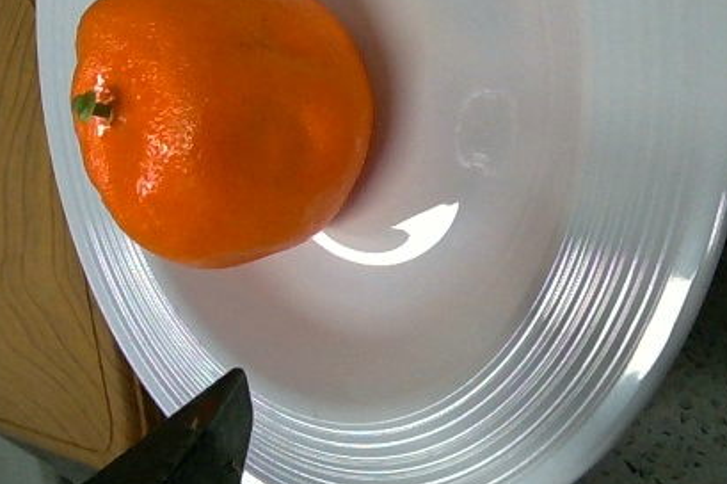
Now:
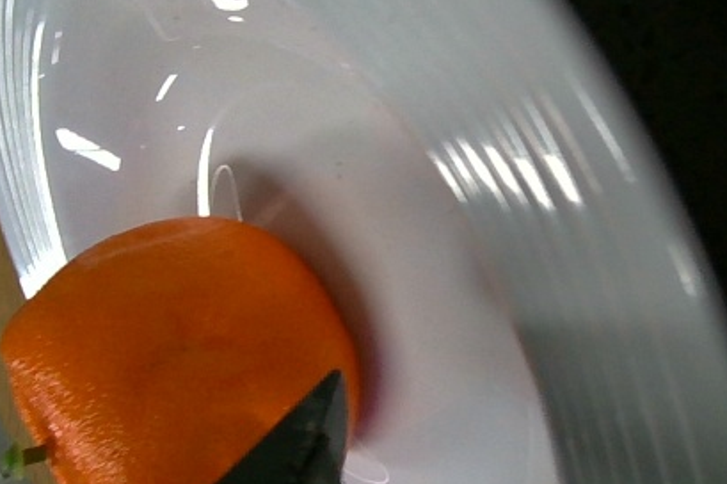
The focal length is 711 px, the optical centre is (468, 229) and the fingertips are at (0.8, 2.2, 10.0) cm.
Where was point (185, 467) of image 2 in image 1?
[245, 142]
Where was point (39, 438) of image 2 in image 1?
[110, 97]
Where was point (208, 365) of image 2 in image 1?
[282, 64]
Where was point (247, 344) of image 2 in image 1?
[314, 62]
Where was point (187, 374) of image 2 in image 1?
[265, 63]
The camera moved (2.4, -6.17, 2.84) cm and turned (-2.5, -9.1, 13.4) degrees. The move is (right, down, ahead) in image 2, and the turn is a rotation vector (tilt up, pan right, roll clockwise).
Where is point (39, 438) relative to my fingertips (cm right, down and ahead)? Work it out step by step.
In image 1: (110, 97)
Lens distortion: small
Without the rotation = (110, 97) rotated by (2.5, 9.1, -13.4) degrees = (217, 144)
Parallax in y = 144 - 438 = -294 px
Pixels from centre = 144 - 229 = -85 px
Depth = (focal length * move down - pixels from centre * move ahead) / parallax = (711 * (-6.17) - (-85) * 2.84) / (-294) = (-4386.87 - (-241.4)) / (-294) = -4145.47 / (-294) = 14.1 cm
Right of the camera = (x - centre x) * depth / focal length = (39 - 468) * 14.1 / 711 = -8.5 cm
Down from the camera = (y - centre y) * depth / focal length = (438 - 229) * 14.1 / 711 = 4.1 cm
From the fingertips = (right, down, depth) - fingertips = (-8.5, 4.1, 14.1) - (0.8, 2.2, 10.0) = (-9.3, 1.9, 4.1) cm
If I closed now, would that point be between the fingertips? no
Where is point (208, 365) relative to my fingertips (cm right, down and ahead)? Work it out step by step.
In image 1: (282, 64)
Lens distortion: small
Without the rotation = (282, 64) rotated by (2.5, 9.1, -13.4) degrees = (361, 71)
Parallax in y = 71 - 365 = -294 px
Pixels from centre = 71 - 229 = -158 px
Depth = (focal length * move down - pixels from centre * move ahead) / parallax = (711 * (-6.17) - (-158) * 2.84) / (-294) = (-4386.87 - (-448.72)) / (-294) = -3938.15 / (-294) = 13.4 cm
Right of the camera = (x - centre x) * depth / focal length = (208 - 468) * 13.4 / 711 = -4.9 cm
Down from the camera = (y - centre y) * depth / focal length = (365 - 229) * 13.4 / 711 = 2.6 cm
From the fingertips = (right, down, depth) - fingertips = (-4.9, 2.6, 13.4) - (0.8, 2.2, 10.0) = (-5.7, 0.4, 3.4) cm
If I closed now, would that point be between the fingertips? no
